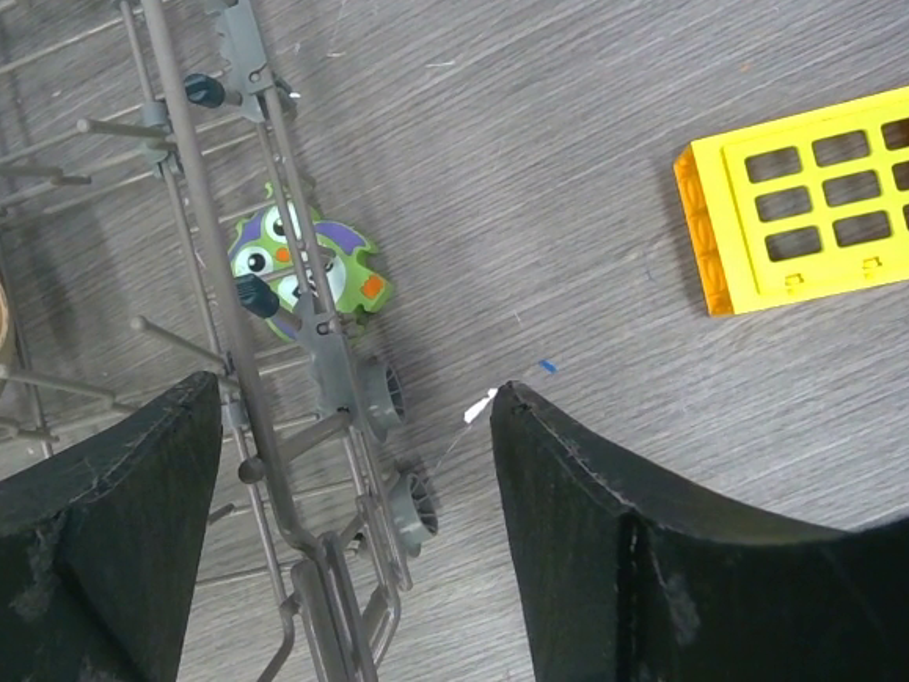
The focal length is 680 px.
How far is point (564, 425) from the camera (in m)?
0.111
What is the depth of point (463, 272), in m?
0.289
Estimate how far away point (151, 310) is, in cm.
32.0
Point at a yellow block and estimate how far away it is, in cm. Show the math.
Pixel: (864, 194)
Endpoints: (838, 105), (881, 284)
Size in the image = sqrt((881 - 838)^2 + (284 - 105)^2) = 184 px
True size ≈ 6.2 cm
Distance from the camera = focal length * true size / size in the image = 680 * 6.2 / 184 = 22.9 cm
